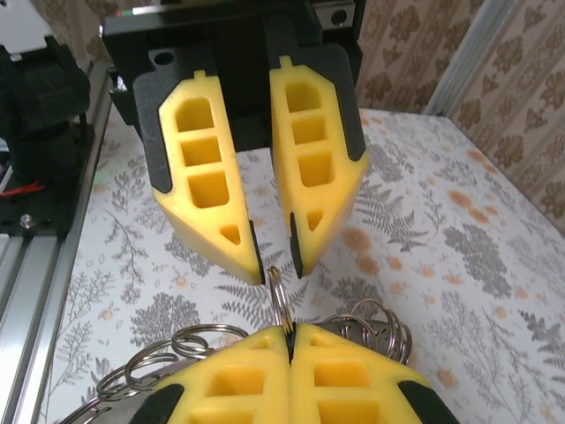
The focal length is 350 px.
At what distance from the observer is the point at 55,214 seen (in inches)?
14.31

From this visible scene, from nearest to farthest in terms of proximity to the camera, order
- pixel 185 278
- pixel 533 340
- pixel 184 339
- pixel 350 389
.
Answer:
pixel 350 389 → pixel 184 339 → pixel 185 278 → pixel 533 340

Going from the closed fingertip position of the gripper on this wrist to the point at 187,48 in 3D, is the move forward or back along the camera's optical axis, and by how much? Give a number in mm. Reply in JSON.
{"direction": "forward", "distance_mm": 20}

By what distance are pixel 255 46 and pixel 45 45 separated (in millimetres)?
298

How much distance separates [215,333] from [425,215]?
0.355 meters

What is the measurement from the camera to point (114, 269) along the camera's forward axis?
343mm

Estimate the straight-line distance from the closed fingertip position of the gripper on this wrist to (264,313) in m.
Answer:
0.262

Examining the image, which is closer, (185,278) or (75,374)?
(75,374)

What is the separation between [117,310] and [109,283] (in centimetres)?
3.1

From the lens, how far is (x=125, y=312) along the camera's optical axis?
31.5 centimetres

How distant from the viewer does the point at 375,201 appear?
1.684ft

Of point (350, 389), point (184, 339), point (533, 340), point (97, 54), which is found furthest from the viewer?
point (97, 54)

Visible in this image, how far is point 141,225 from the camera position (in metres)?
0.389

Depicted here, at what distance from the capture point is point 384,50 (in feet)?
2.412

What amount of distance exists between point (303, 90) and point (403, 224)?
1.366 ft

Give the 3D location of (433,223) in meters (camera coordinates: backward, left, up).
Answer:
(-0.508, -0.220, -0.018)

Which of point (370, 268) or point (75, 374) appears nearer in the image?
point (75, 374)

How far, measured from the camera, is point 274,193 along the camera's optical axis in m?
0.479

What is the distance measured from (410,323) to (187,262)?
0.251 metres

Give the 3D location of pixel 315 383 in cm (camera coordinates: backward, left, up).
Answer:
(-7.0, -0.6, -3.5)

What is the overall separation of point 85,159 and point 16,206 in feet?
0.330

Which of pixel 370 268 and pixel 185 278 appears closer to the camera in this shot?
pixel 185 278

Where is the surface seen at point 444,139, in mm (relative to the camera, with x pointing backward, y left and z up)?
(-714, -332, 151)

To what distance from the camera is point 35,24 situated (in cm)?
30.5

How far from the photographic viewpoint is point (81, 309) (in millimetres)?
309

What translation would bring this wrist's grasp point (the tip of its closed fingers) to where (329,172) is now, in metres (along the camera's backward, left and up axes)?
(-0.018, -0.013, 0.048)

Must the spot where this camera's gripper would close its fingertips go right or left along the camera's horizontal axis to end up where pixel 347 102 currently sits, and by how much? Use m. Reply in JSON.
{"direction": "right", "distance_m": 0.019}
